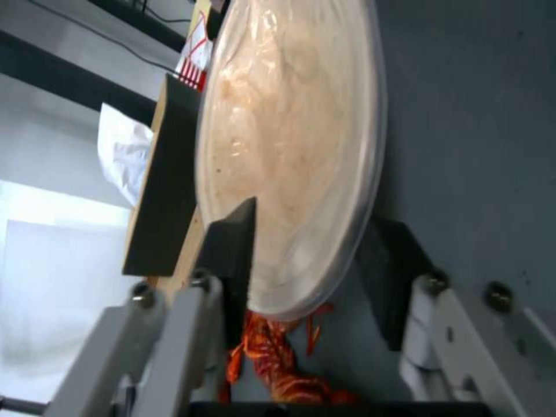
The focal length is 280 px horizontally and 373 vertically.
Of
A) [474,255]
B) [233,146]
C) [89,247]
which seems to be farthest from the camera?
[89,247]

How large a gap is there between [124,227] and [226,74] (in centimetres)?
38.8

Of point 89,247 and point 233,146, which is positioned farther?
point 89,247

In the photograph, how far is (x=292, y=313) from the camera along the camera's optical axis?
0.15 metres

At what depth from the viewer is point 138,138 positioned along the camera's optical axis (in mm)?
410

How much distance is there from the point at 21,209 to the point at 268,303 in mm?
510

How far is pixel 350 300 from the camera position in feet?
0.60

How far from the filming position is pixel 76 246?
484mm

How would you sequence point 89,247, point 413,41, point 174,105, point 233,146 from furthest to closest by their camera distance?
point 89,247 → point 174,105 → point 233,146 → point 413,41

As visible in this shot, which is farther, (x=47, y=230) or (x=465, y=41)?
(x=47, y=230)

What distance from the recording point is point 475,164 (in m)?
0.14

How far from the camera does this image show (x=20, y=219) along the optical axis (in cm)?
45.8

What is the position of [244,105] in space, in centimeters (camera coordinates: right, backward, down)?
(-2.7, -22.3, -6.1)

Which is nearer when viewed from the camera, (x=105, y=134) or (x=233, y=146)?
(x=233, y=146)

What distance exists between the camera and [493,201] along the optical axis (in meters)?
0.13

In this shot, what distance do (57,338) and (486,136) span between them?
2.732 ft

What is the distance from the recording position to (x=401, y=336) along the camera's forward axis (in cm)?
10.2

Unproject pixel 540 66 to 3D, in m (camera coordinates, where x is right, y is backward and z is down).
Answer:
(0.112, -0.120, -0.045)

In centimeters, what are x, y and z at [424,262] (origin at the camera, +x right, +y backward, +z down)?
(5.2, -10.1, 1.5)

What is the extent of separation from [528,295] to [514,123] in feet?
0.18

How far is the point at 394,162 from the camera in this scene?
0.17 metres

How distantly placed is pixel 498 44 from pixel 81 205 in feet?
1.90

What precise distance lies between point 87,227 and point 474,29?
554mm
